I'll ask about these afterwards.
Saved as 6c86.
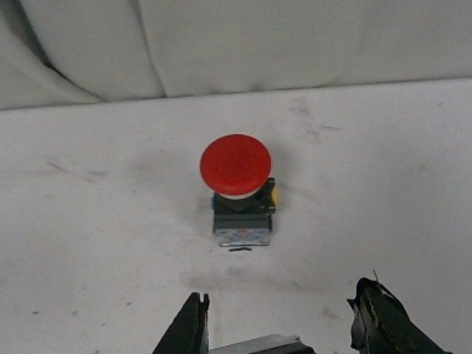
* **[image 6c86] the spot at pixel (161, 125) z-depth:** 14.8 in
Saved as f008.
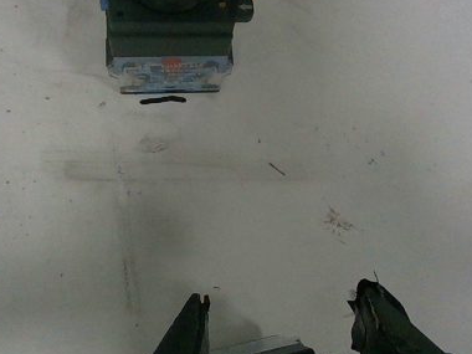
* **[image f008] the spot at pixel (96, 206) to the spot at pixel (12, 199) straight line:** 1.0 in
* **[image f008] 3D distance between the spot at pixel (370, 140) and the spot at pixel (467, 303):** 2.4 in
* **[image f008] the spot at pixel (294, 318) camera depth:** 5.8 in
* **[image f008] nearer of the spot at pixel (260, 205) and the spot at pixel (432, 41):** the spot at pixel (260, 205)
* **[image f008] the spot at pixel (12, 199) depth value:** 5.7 in
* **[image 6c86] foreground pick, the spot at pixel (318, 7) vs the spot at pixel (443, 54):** the spot at pixel (318, 7)
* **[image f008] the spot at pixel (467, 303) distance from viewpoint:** 6.2 in
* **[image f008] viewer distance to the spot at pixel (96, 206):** 5.8 in
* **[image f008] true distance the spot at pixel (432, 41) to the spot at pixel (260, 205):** 3.5 in
